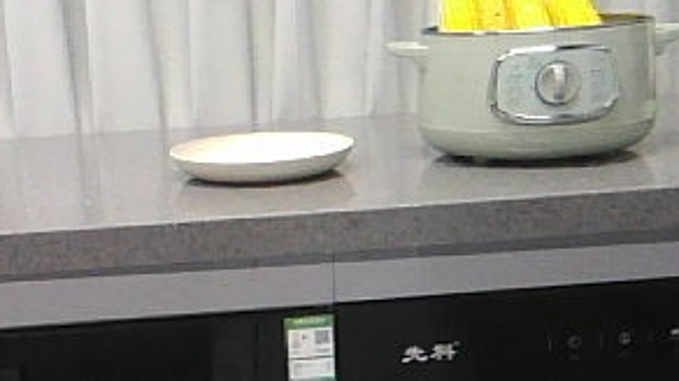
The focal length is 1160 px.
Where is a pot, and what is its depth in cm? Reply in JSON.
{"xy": [522, 91], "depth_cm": 111.6}
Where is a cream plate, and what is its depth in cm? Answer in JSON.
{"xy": [205, 154], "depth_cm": 127.0}
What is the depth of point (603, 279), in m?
1.065
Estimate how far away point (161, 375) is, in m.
1.067
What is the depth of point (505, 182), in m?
1.090
